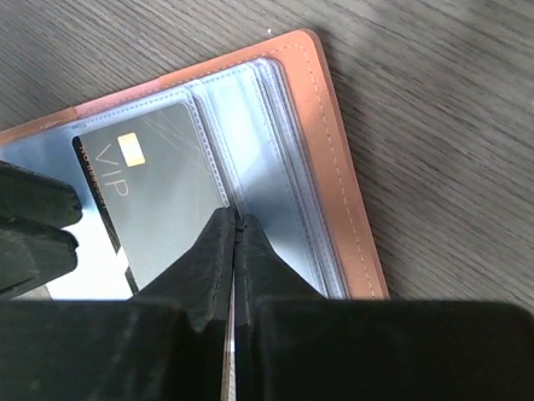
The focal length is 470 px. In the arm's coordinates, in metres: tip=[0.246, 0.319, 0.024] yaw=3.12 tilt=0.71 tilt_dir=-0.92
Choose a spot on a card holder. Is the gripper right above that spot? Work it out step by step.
Card holder: pixel (290, 178)
Going straight down, the gripper lands at: (250, 209)
Offset right in the image ≈ 0.017 m
Offset up in the image ≈ 0.017 m
Image right, in the arm's axes = (cos(yaw), sin(yaw)) = (cos(3.12), sin(3.12)) = (-1.000, 0.022)
Image up, in the arm's axes = (-sin(yaw), cos(yaw)) = (-0.022, -1.000)
Move = offset right × image right + offset up × image up = 0.017 × (-1.000, 0.022) + 0.017 × (-0.022, -1.000) = (-0.017, -0.017) m
New position = tip + move = (0.246, 0.319) + (-0.017, -0.017) = (0.229, 0.302) m
Distance to move = √((-0.017)² + (-0.017)²) = 0.024 m
Lined up (within 0.02 m)? 0.024 ≥ 0.02, so no
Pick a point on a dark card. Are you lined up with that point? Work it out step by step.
Dark card: pixel (157, 190)
Going straight down, the gripper lands at: (250, 209)
Offset right in the image ≈ -0.031 m
Offset up in the image ≈ 0.004 m
Image right, in the arm's axes = (cos(yaw), sin(yaw)) = (cos(3.12), sin(3.12)) = (-1.000, 0.022)
Image up, in the arm's axes = (-sin(yaw), cos(yaw)) = (-0.022, -1.000)
Move = offset right × image right + offset up × image up = -0.031 × (-1.000, 0.022) + 0.004 × (-0.022, -1.000) = (0.031, -0.005) m
New position = tip + move = (0.246, 0.319) + (0.031, -0.005) = (0.277, 0.314) m
Distance to move = √(0.031² + (-0.005)²) = 0.031 m
Lined up (within 0.02 m)? 0.031 ≥ 0.02, so no
